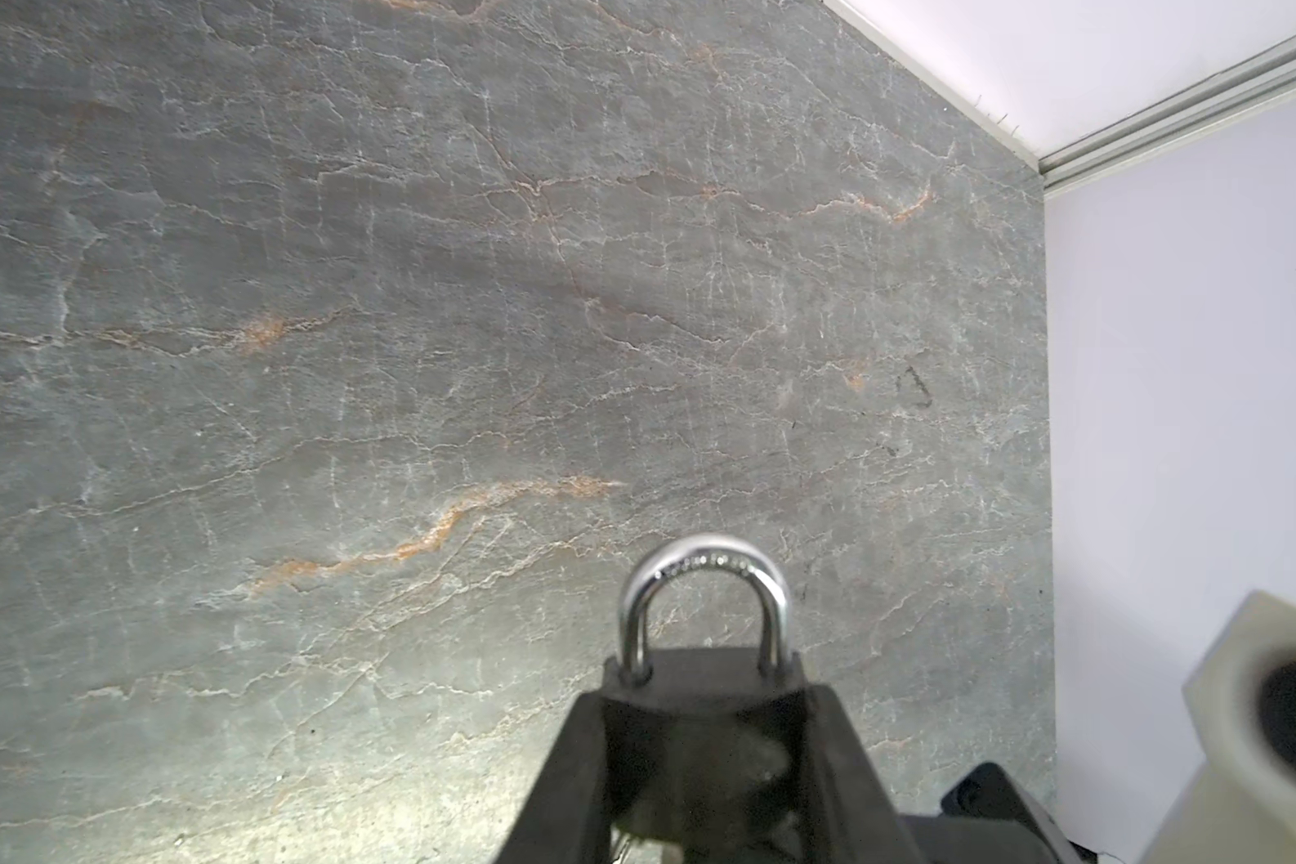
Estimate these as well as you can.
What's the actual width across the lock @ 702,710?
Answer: 0.031m or so.
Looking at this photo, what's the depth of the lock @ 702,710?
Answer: It's about 0.081m away.
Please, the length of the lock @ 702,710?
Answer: Best guess, 0.047m.
